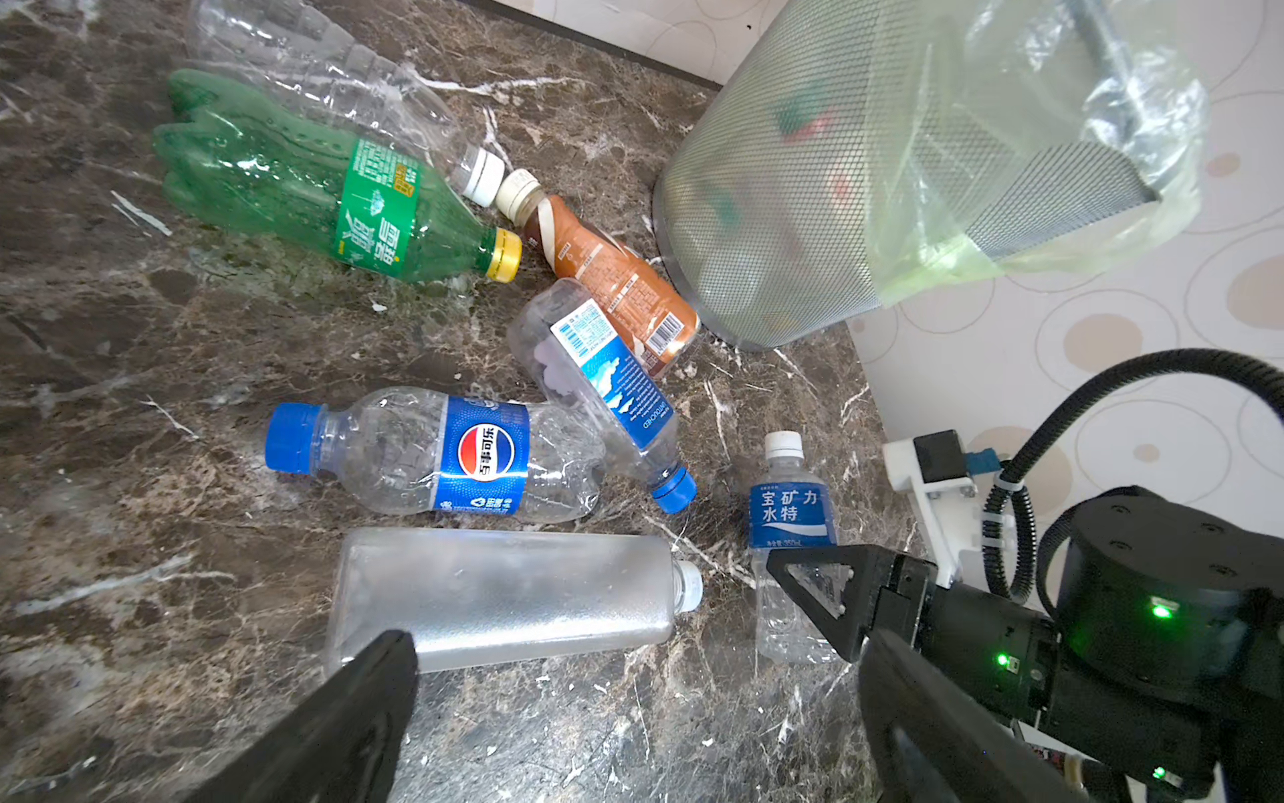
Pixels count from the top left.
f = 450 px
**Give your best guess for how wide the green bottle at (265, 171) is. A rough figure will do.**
about 6 centimeters

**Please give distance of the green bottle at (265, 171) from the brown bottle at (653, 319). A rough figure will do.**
about 21 centimeters

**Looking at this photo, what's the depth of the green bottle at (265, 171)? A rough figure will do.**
about 20 centimeters

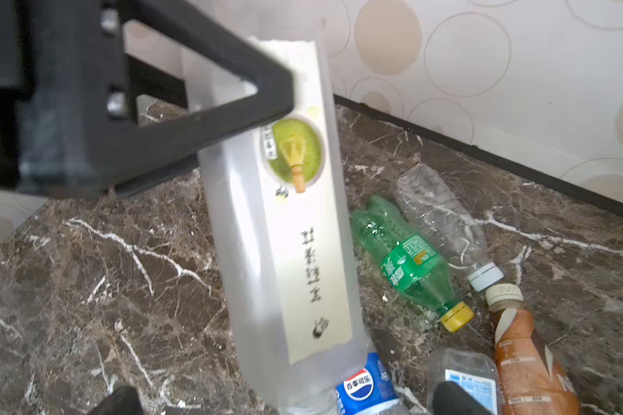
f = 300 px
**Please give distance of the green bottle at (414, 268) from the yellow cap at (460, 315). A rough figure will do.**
about 6 centimeters

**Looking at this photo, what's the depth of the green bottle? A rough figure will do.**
about 32 centimeters

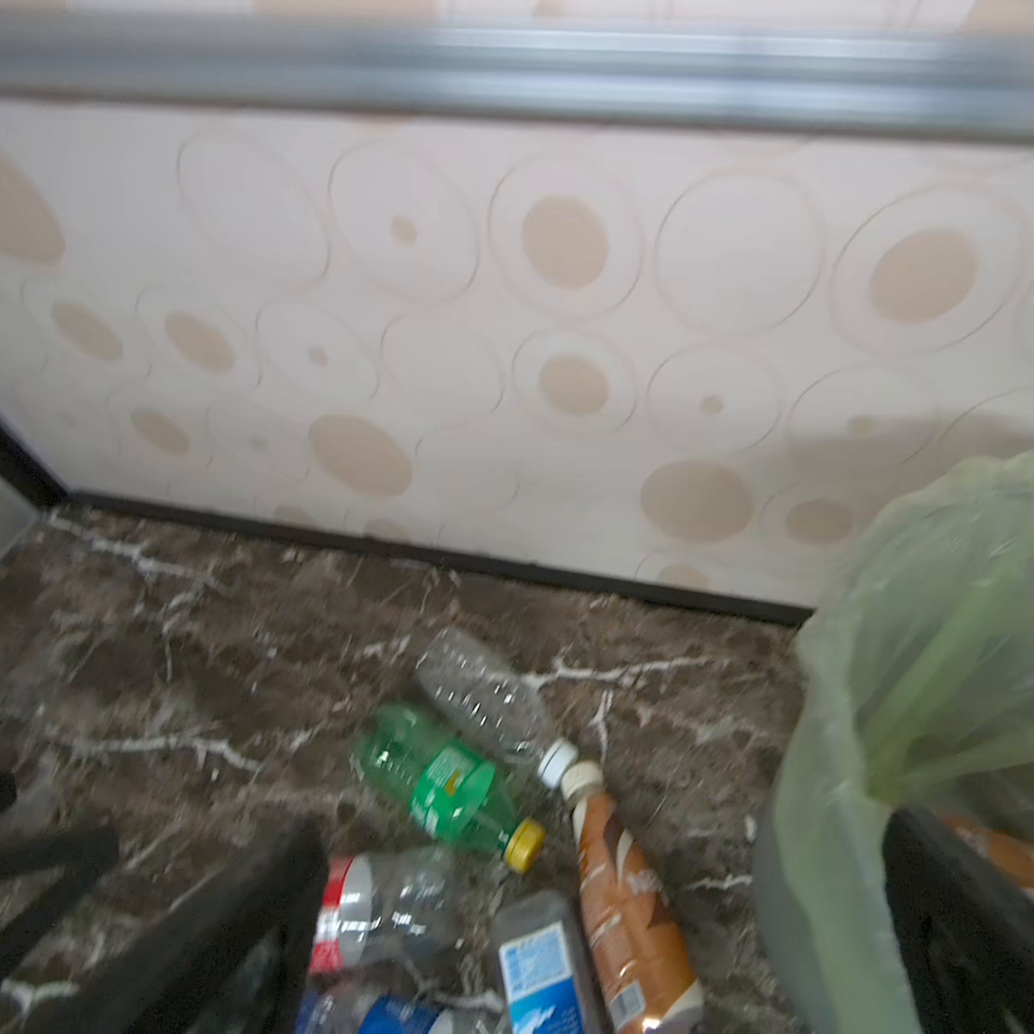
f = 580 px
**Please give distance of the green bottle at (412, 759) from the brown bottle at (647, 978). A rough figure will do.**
about 21 centimeters

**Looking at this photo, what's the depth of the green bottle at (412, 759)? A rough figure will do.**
about 43 centimeters

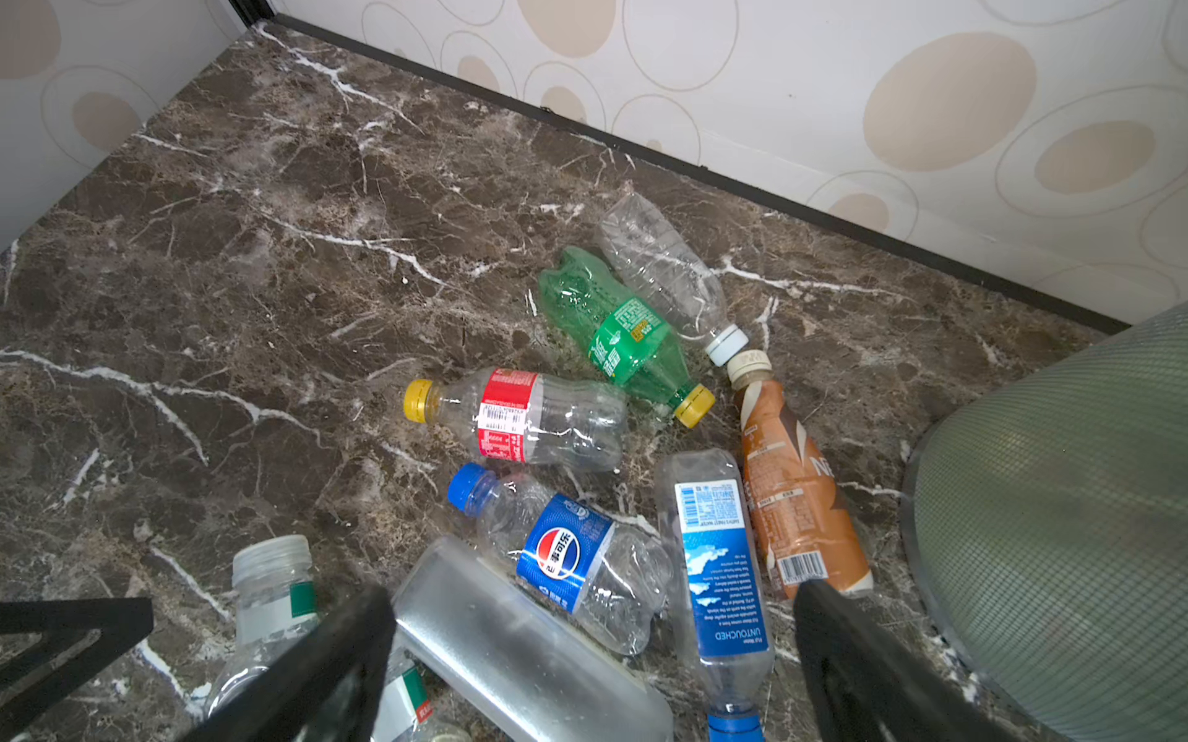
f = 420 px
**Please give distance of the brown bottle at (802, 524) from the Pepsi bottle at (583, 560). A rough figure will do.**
about 14 centimeters

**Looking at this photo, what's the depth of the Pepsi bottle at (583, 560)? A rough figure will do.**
about 25 centimeters

